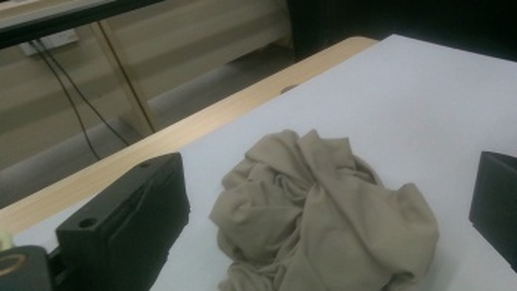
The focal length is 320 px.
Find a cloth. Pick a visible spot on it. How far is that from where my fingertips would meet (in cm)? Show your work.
Where the fingertips would meet: at (324, 166), depth: about 11.4 cm
Cloth: at (320, 227), depth: about 22.8 cm
Ahead = object depth - fingertip depth = 22.8 - 11.4 = 11.4 cm
Right of the fingertips: about 0.6 cm
Down from the fingertips: about 5.1 cm
Total distance = sqrt(ahead^2 + right^2 + down^2) = sqrt(11.4^2 + 0.6^2 + 5.1^2) = 12.5 cm
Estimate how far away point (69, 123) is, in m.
1.28
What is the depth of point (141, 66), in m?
1.43
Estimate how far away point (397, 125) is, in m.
0.41
